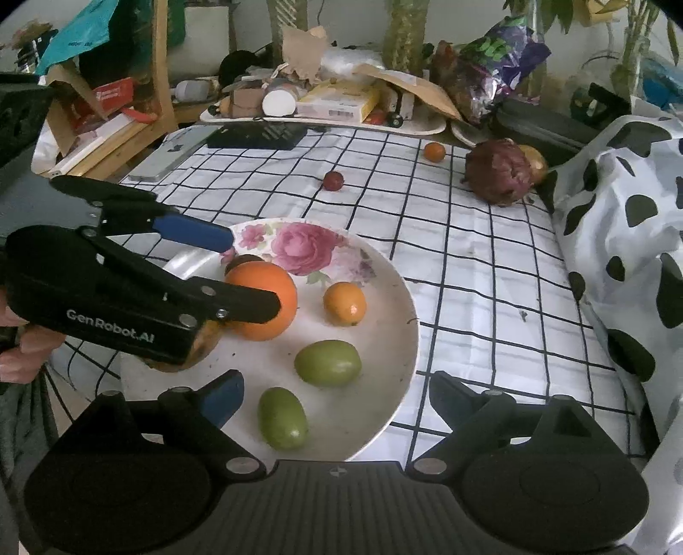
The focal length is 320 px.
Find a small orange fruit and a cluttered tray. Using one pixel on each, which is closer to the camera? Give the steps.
Small orange fruit: pixel (345, 303), depth ≈ 20.5 cm
Cluttered tray: pixel (425, 122), depth ≈ 43.8 cm
Depths: 20.5 < 43.8
Closer to the camera: small orange fruit
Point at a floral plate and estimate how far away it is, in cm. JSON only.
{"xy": [347, 417], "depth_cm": 16.8}
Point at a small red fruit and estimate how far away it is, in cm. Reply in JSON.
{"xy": [333, 182], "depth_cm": 31.9}
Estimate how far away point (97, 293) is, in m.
0.087
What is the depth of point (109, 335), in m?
0.088
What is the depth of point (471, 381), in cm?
19.1
